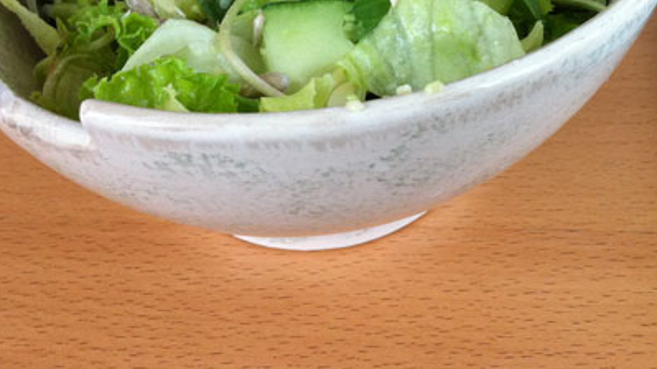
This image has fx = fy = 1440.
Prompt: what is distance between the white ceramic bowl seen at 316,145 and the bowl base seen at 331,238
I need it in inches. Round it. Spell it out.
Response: four inches

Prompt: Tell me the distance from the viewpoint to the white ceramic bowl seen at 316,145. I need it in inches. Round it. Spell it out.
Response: thirteen inches

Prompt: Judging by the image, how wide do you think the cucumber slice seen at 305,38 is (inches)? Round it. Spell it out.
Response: one inch

